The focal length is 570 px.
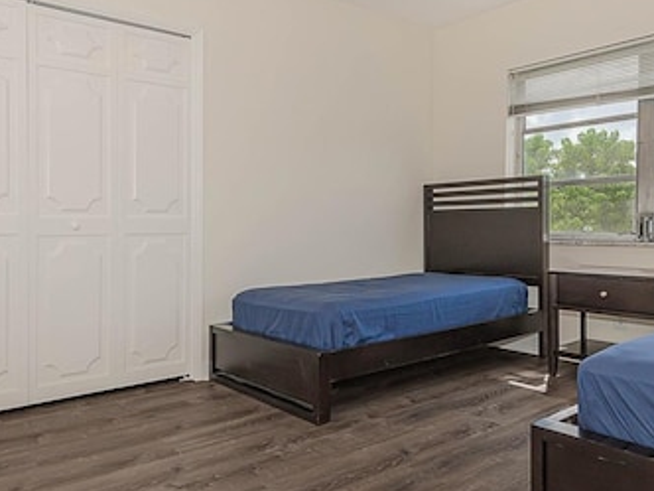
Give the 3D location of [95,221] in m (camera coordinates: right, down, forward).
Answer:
(-1.34, -0.14, 3.34)

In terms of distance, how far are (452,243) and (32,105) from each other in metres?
3.14

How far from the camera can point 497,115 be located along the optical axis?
454 cm

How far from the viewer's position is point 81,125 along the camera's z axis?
3.27 metres

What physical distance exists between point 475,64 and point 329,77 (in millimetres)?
1278

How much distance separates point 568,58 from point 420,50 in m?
1.32

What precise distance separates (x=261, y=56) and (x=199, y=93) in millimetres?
569

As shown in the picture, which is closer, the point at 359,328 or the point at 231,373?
the point at 359,328

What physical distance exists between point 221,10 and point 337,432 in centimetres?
273

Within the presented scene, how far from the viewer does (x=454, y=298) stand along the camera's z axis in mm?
3474

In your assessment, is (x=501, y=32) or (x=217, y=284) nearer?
(x=217, y=284)

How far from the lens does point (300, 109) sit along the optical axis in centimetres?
418

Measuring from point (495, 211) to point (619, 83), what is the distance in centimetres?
121

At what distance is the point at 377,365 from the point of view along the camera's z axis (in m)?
3.06

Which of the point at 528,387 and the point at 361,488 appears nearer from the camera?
the point at 361,488

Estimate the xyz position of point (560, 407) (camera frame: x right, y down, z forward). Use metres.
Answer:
(1.27, 0.88, 3.10)

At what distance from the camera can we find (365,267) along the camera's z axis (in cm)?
463

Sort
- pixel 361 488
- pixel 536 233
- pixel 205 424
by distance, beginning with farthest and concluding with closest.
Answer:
pixel 536 233 → pixel 205 424 → pixel 361 488

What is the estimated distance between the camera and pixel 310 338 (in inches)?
117

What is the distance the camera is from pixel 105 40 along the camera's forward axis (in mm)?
3345

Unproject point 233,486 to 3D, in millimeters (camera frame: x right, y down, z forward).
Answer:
(-354, 912, 2188)

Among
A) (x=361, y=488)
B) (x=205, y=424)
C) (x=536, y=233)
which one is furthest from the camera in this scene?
(x=536, y=233)

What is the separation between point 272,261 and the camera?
4.05m
